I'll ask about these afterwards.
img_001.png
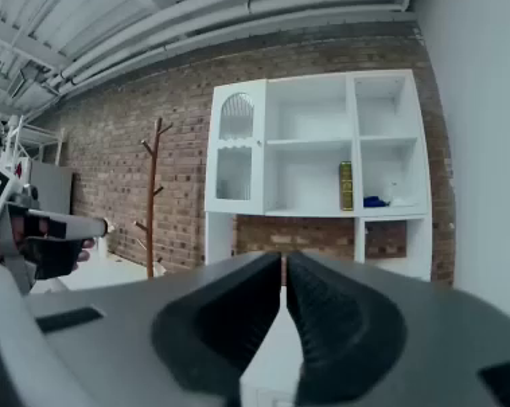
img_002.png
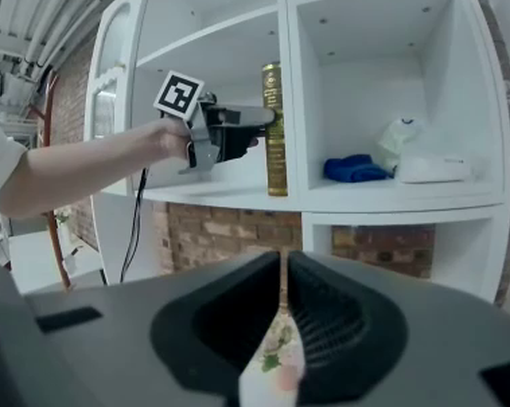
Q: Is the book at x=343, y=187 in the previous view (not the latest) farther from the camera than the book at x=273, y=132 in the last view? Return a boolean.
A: true
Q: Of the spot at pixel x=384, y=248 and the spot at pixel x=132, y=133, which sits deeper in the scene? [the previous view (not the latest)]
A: the spot at pixel x=132, y=133
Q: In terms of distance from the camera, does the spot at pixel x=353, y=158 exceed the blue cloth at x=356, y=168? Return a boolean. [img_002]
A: true
